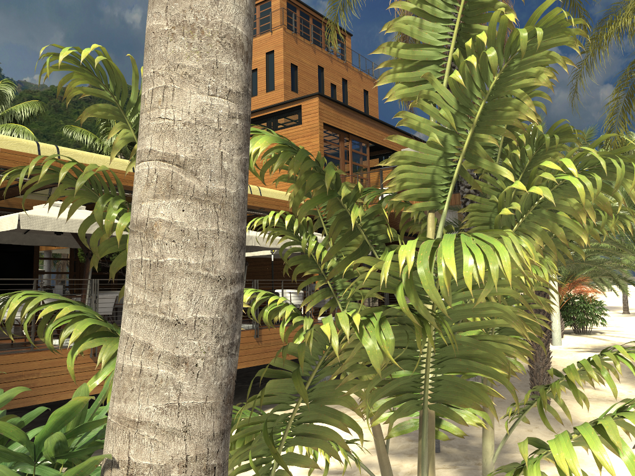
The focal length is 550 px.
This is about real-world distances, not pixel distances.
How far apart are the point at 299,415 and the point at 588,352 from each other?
67.0 feet

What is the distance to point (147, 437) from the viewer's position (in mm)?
1680

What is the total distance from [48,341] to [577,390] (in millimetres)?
4096

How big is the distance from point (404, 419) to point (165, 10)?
9961 mm

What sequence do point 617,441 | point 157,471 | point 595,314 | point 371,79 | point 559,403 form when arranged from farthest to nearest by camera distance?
1. point 371,79
2. point 595,314
3. point 559,403
4. point 617,441
5. point 157,471

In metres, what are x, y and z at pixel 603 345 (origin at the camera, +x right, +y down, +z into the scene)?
(12.03, 4.96, 23.11)

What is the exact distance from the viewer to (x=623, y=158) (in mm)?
3320

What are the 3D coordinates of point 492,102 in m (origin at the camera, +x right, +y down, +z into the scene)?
(1.09, -0.78, 3.44)

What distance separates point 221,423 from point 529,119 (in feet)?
9.24

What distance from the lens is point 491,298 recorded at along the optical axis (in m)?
3.78

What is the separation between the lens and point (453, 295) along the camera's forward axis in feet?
8.82

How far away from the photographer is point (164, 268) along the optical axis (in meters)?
1.73

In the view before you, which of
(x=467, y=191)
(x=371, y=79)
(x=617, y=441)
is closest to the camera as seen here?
(x=617, y=441)

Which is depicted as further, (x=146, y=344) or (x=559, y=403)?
(x=559, y=403)

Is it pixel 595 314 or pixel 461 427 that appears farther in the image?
pixel 595 314

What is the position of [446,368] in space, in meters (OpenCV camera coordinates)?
(0.70, 0.76, 2.97)

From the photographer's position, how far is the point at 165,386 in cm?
170

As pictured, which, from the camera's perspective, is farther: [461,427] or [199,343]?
[461,427]

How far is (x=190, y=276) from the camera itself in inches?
68.2

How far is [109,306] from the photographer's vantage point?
9.52 metres

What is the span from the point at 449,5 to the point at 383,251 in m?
1.59

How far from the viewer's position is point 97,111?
3.46 metres

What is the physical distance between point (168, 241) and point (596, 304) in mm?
31381
